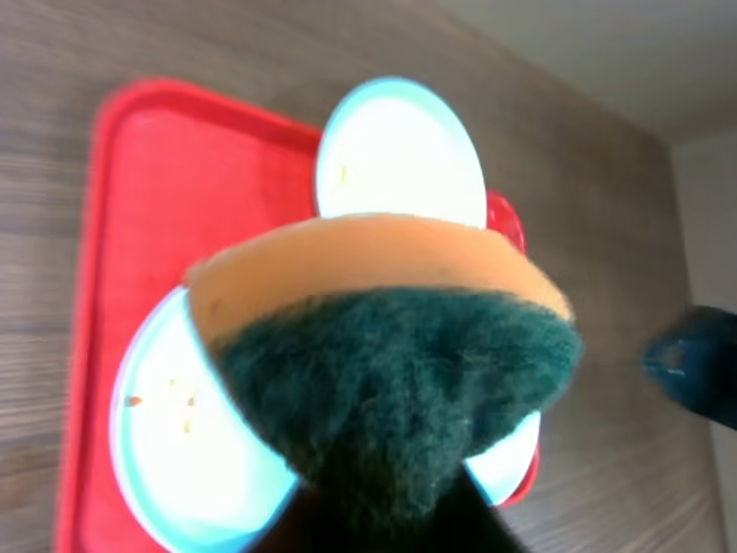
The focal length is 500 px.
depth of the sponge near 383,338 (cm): 6.8
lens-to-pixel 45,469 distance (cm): 25.2
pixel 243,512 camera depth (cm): 30.7
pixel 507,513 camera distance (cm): 47.3
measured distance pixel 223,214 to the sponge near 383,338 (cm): 28.2
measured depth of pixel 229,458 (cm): 30.7
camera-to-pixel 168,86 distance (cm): 30.6
